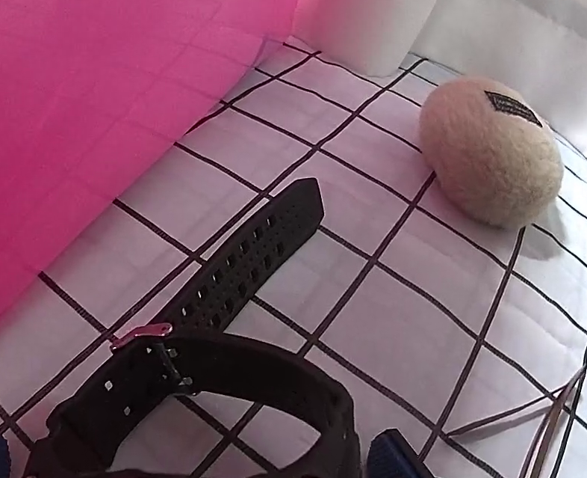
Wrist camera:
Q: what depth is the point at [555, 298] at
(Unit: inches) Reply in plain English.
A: The point at [555, 298] appears at a camera distance of 6.6 in.
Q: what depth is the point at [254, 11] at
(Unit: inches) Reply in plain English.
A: The point at [254, 11] appears at a camera distance of 7.4 in.
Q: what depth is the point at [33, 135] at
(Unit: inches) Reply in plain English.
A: The point at [33, 135] appears at a camera distance of 3.8 in.
